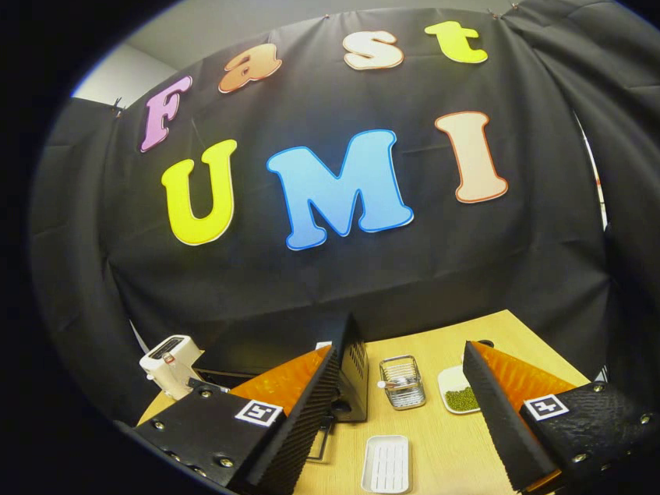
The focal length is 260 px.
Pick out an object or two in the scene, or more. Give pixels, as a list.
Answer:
- white appliance [168, 362]

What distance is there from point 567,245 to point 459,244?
0.365 m

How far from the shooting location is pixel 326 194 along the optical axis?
2.145 feet

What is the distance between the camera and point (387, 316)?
26.67 inches

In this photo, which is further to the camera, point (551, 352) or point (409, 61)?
point (409, 61)

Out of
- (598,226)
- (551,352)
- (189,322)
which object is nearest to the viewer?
(551,352)

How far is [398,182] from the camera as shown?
0.617 m

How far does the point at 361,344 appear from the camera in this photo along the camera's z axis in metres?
0.563

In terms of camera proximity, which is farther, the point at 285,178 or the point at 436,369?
the point at 285,178

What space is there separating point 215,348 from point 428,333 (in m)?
0.576

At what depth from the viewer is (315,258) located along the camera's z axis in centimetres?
68.8

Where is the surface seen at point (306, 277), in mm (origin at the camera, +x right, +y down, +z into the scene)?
(-68, 94, 702)

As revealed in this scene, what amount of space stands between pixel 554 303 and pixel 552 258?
16.5 centimetres

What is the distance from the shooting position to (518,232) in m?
0.561

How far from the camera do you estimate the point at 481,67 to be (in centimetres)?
49.1

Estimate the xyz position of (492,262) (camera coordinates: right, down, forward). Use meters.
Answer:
(0.455, 0.051, 0.593)

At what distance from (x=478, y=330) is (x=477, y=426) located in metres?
0.337

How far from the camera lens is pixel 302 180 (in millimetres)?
656
